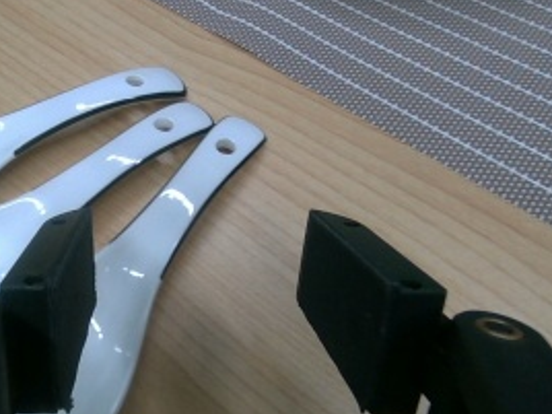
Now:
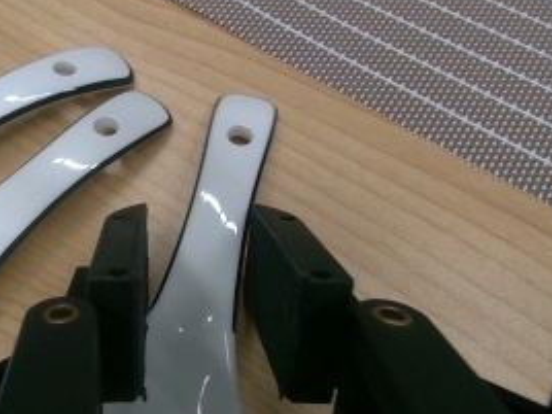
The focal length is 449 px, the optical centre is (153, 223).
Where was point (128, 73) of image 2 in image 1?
[182, 88]
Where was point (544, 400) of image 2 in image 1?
hidden
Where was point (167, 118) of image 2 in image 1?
[210, 123]
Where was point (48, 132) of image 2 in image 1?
[115, 129]
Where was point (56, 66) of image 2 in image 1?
[128, 79]
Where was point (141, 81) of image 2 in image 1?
[191, 95]
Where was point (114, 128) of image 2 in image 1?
[169, 127]
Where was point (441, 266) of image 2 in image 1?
[426, 251]
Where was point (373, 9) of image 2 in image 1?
[386, 50]
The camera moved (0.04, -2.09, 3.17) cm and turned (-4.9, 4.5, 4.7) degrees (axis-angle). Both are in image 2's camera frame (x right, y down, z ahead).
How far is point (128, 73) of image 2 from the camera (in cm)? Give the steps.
Match in image 1: (182, 88)
Lens distortion: small
Corrected for the turn = (182, 88) rotated by (4.9, -4.5, -4.7) degrees = (134, 45)
Parallax in y = 45 - 73 = -28 px
Pixels from centre = 45 - 223 = -178 px
Depth = (focal length × move down - pixels from centre × move ahead) / parallax = (449 × (-2.09) - (-178) × 3.17) / (-28) = (-938.41 - (-564.26)) / (-28) = -374.15 / (-28) = 13.4 cm
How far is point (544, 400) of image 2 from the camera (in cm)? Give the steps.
Match in image 1: hidden, so can't triangulate
Depth by eye ≈ 10.0 cm
